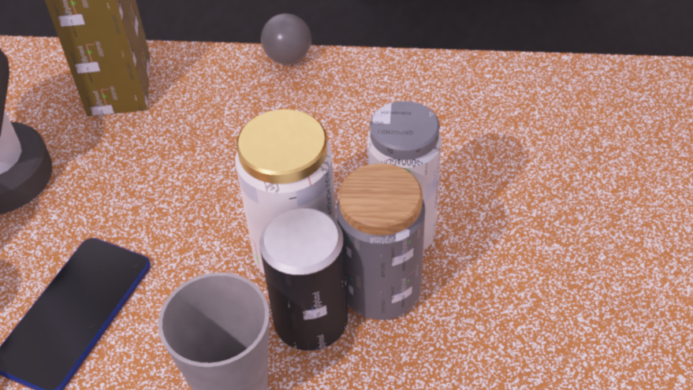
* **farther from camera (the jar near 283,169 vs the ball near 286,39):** ball
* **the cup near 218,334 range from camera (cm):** 73
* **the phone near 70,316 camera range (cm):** 78
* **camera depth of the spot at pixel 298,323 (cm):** 72
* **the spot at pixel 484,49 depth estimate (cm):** 210
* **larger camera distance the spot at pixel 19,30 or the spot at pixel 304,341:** spot at pixel 19,30
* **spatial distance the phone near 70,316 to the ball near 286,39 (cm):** 38
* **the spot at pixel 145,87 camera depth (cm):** 96
